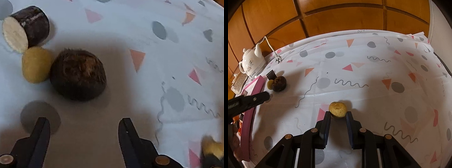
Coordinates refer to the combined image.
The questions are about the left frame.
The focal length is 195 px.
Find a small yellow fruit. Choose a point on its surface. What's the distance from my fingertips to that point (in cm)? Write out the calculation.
Where the fingertips would meet: pixel (83, 121), depth ≈ 13.1 cm
Small yellow fruit: pixel (36, 65), depth ≈ 14.4 cm
Forward = object depth - fingertip depth = 14.4 - 13.1 = 1.3 cm
Right of the fingertips ≈ -3.5 cm
Down from the fingertips ≈ -3.9 cm
Straight-line distance = √(forward² + right² + down²) = √(1.3² + (-3.5)² + (-3.9)²) = 5.4 cm
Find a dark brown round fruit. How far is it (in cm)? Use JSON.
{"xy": [78, 74], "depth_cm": 15.0}
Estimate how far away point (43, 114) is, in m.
0.14
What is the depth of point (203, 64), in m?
0.28
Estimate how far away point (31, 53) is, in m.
0.15
